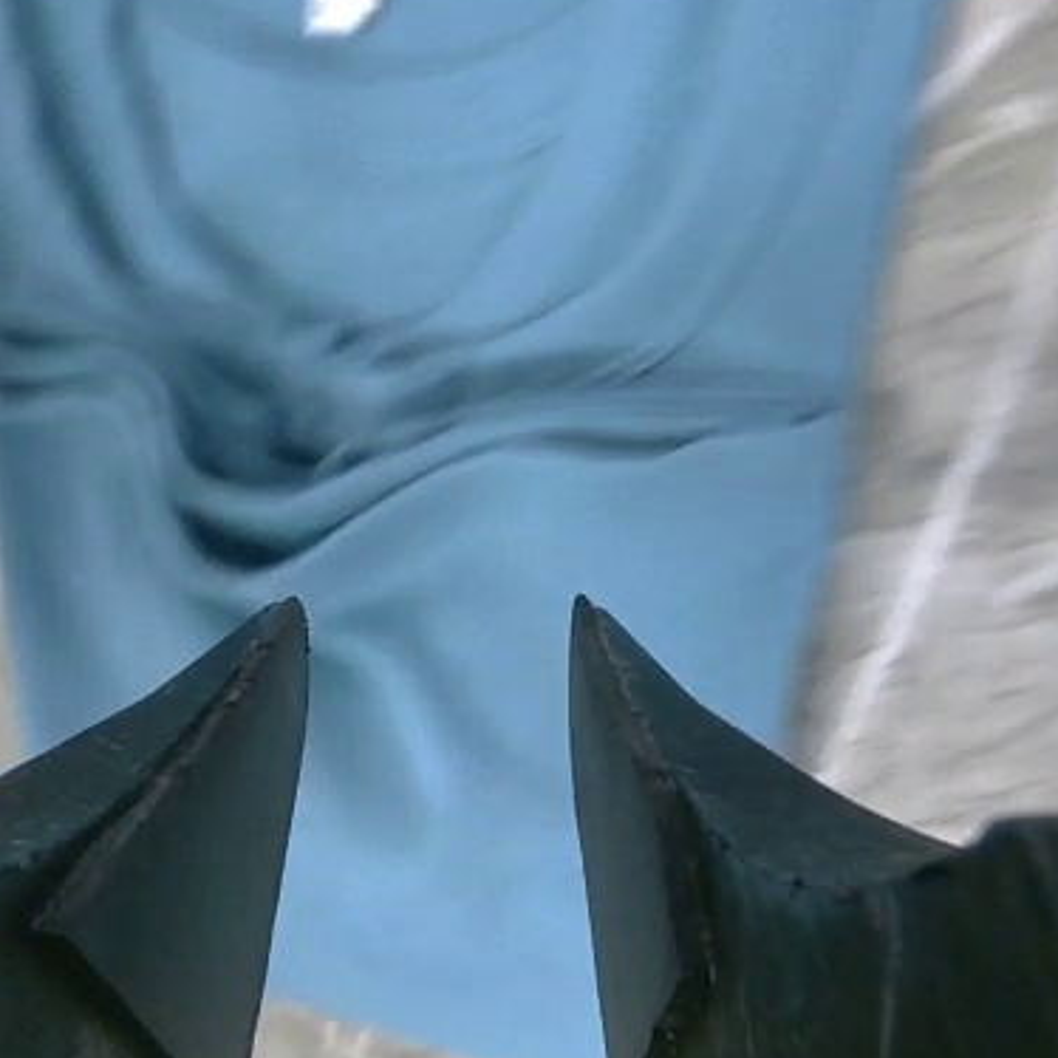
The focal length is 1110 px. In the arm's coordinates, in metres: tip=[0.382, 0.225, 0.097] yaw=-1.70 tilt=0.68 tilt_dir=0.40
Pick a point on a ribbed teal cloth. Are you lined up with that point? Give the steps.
Ribbed teal cloth: pixel (445, 318)
Spot straight below the gripper: (604, 474)
Gap right in the image ≈ -0.033 m
Gap up in the image ≈ 0.029 m
Image right, in the arm's axes = (cos(yaw), sin(yaw)) = (cos(-1.70), sin(-1.70)) = (-0.129, -0.992)
Image up, in the arm's axes = (-sin(yaw), cos(yaw)) = (0.992, -0.129)
Move = gap right × image right + gap up × image up = -0.033 × (-0.129, -0.992) + 0.029 × (0.992, -0.129) = (0.033, 0.029) m
New position = tip + move = (0.382, 0.225) + (0.033, 0.029) = (0.415, 0.254) m
Length of the move = √(0.033² + 0.029²) = 0.044 m
Lined up (within 0.02 m)? 0.044 ≥ 0.02, so no
